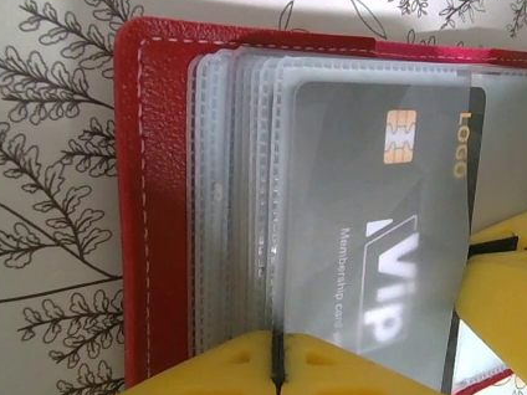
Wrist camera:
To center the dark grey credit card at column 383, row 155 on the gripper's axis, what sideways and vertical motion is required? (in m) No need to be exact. 0.02 metres right and 0.03 metres up.
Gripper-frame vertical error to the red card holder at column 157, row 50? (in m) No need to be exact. 0.06 metres up.
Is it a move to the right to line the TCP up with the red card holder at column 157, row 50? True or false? False.
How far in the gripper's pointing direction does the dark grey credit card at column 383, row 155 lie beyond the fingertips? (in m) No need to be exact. 0.02 metres.
